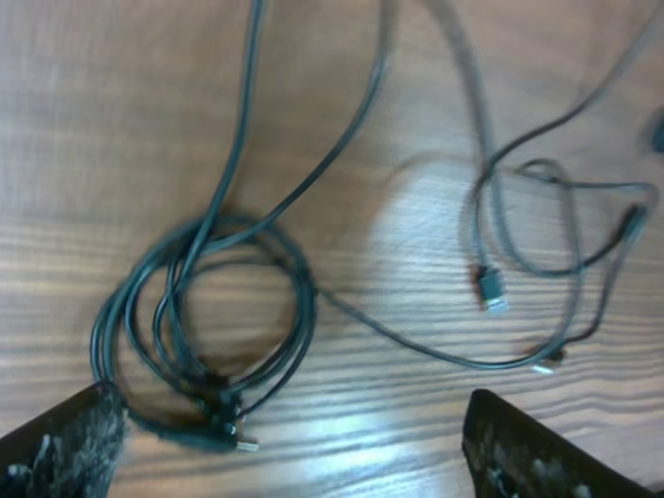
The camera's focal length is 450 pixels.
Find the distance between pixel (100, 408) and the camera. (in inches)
3.2 in or so.
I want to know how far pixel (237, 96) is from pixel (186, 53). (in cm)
About 2.8 cm, straight-line.
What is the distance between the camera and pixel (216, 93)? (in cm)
Pixel (216, 93) sits about 19.8 cm away.
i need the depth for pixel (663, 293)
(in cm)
It's about 41.3 cm away.
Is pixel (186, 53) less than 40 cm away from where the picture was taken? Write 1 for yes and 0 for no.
1
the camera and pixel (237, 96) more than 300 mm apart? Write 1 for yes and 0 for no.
0
